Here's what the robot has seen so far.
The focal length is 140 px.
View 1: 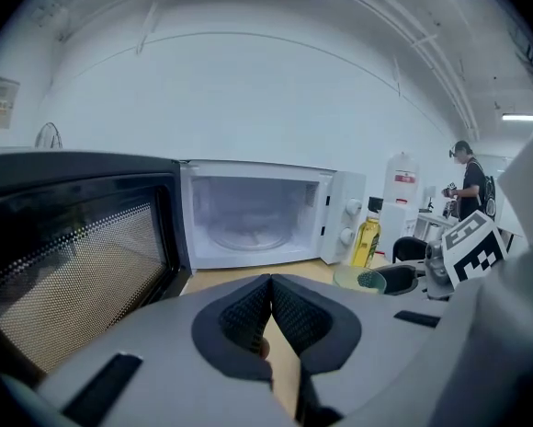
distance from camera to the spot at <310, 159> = 930 mm
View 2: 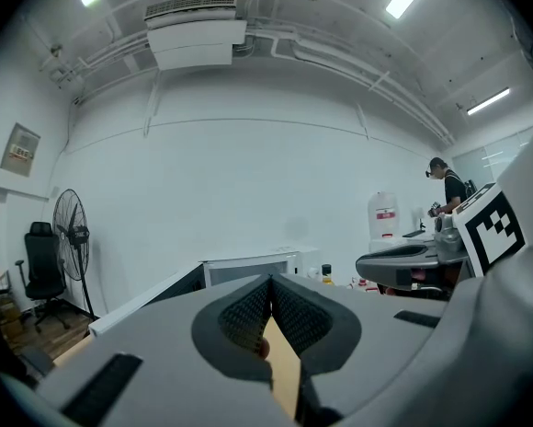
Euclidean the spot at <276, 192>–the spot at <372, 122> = 1960 mm
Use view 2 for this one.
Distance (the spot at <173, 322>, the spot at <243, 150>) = 1283 mm
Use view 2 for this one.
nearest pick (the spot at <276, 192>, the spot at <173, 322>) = The spot at <173, 322>
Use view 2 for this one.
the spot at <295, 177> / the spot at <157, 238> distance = 1306 mm
